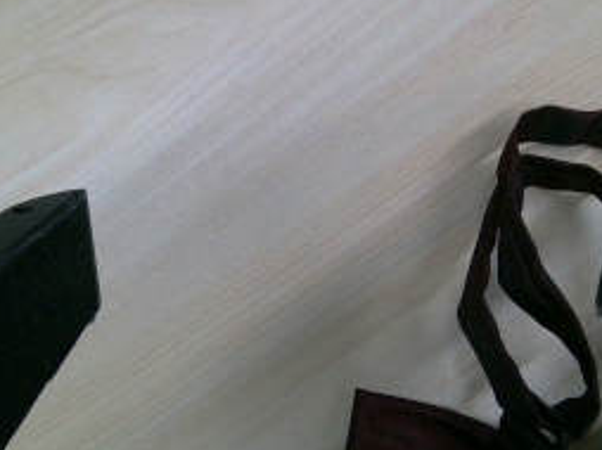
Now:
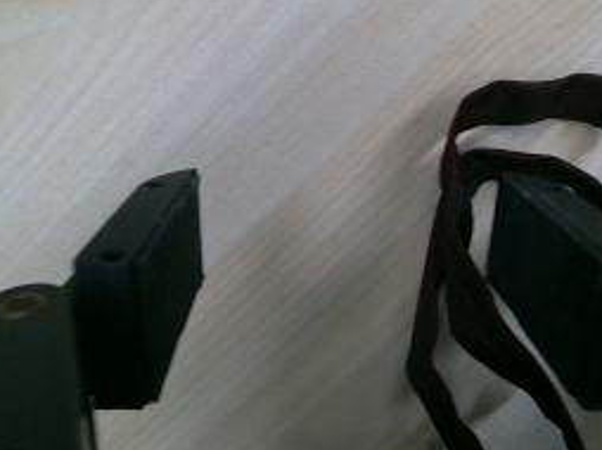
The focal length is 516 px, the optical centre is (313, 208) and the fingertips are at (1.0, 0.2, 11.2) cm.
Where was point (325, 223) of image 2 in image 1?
[399, 202]
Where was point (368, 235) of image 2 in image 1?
[432, 215]
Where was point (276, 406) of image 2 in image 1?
[340, 342]
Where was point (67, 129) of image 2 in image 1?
[205, 101]
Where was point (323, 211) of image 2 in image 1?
[398, 192]
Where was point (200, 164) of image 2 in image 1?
[305, 142]
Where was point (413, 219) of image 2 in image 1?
[469, 206]
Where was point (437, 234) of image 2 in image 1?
[491, 215]
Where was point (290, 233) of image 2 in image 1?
[371, 205]
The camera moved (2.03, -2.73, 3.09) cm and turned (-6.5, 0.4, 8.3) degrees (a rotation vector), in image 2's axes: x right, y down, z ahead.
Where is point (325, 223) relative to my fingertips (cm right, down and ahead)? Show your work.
In image 1: (399, 202)
Lens distortion: small
Corrected for the turn = (399, 202) rotated by (6.5, -0.4, -8.3) degrees = (390, 131)
Parallax in y = 131 - 223 = -92 px
Pixels from centre = 131 - 208 = -77 px
Depth = (focal length * move down - pixels from centre * move ahead) / parallax = (516 * (-2.73) - (-77) * 3.09) / (-92) = (-1408.68 - (-237.93)) / (-92) = -1170.75 / (-92) = 12.7 cm
Right of the camera = (x - centre x) * depth / focal length = (325 - 313) * 12.7 / 516 = 0.3 cm
Down from the camera = (y - centre y) * depth / focal length = (223 - 208) * 12.7 / 516 = 0.4 cm
From the fingertips = (right, down, depth) - fingertips = (0.3, 0.4, 12.7) - (1.0, 0.2, 11.2) = (-0.7, 0.2, 1.5) cm
Between the fingers? maybe
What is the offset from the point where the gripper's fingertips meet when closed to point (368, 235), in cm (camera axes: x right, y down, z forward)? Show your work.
In image 1: (432, 215)
Lens distortion: small
Corrected for the turn = (432, 215) rotated by (6.5, -0.4, -8.3) degrees = (425, 139)
Parallax in y = 139 - 235 = -96 px
Pixels from centre = 139 - 208 = -69 px
Depth = (focal length * move down - pixels from centre * move ahead) / parallax = (516 * (-2.73) - (-69) * 3.09) / (-96) = (-1408.68 - (-213.21)) / (-96) = -1195.47 / (-96) = 12.5 cm
Right of the camera = (x - centre x) * depth / focal length = (368 - 313) * 12.5 / 516 = 1.3 cm
Down from the camera = (y - centre y) * depth / focal length = (235 - 208) * 12.5 / 516 = 0.7 cm
From the fingertips = (right, down, depth) - fingertips = (1.3, 0.7, 12.5) - (1.0, 0.2, 11.2) = (0.3, 0.5, 1.3) cm
Between the fingers? maybe
